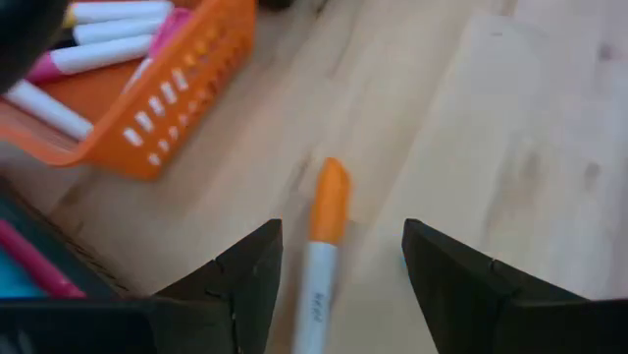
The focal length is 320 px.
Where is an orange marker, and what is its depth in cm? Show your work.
Position in the image: (330, 206)
Endpoints: (307, 255), (335, 259)
Span in pixels = sqrt((335 - 307)^2 + (259 - 255)^2) = 28 px
Actual span: about 1.2 cm
Depth = focal length * actual span / span in pixels = 320 * 1.2 / 28 = 13.7 cm
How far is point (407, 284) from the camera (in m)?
0.133
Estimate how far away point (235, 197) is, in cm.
14.7
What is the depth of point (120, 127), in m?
0.106
